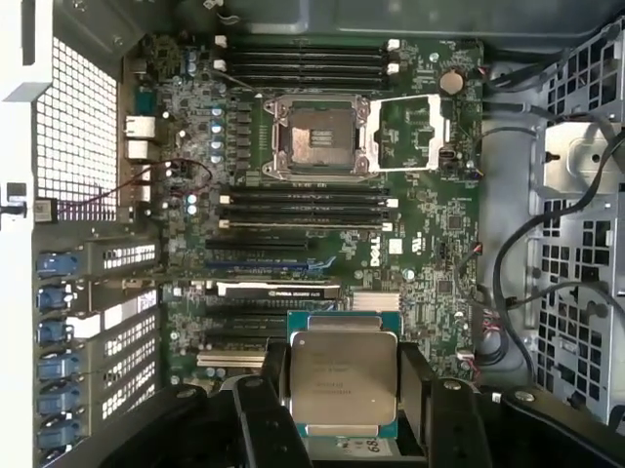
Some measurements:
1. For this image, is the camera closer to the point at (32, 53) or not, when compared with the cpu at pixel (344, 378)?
no
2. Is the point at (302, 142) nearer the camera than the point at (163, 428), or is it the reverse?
the point at (163, 428)
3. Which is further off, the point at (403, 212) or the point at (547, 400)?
the point at (403, 212)
